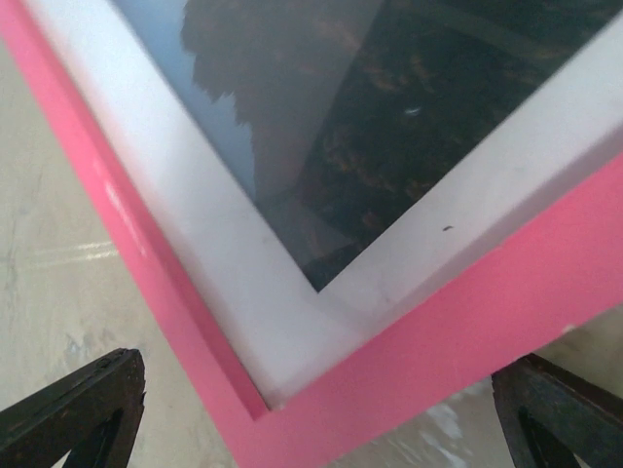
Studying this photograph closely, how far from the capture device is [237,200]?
0.463ft

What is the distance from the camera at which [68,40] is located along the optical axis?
0.197 metres

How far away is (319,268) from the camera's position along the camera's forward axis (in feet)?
0.401

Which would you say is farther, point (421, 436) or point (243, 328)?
point (243, 328)

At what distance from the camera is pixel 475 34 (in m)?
0.087

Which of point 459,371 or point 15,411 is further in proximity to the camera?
point 459,371

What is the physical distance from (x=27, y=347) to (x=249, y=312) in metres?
0.239

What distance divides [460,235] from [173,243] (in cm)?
12.1

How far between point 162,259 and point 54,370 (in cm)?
16.8

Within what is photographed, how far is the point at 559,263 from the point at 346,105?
0.222 ft

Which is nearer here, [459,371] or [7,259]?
[459,371]

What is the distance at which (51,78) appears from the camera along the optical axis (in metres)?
0.199

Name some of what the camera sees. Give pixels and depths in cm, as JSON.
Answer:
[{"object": "white mat strip", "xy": [225, 264], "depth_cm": 14.9}]

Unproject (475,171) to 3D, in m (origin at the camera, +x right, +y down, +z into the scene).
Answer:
(0.039, -0.015, 0.092)

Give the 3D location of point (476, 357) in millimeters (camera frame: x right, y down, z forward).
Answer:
(38, 28, 87)

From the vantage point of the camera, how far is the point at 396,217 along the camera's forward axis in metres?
0.105

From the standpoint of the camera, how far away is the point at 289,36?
11.8cm

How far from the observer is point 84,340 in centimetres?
22.6
